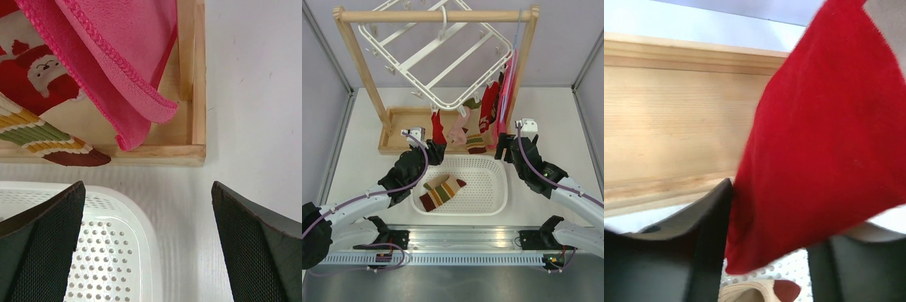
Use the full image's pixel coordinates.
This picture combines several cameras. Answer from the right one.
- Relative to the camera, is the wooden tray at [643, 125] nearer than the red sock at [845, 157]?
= no
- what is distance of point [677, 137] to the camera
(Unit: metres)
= 0.344
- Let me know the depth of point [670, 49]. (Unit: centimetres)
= 36.5
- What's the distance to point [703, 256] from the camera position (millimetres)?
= 84
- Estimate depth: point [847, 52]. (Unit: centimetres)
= 7.0
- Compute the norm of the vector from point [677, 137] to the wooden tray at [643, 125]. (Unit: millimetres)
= 46
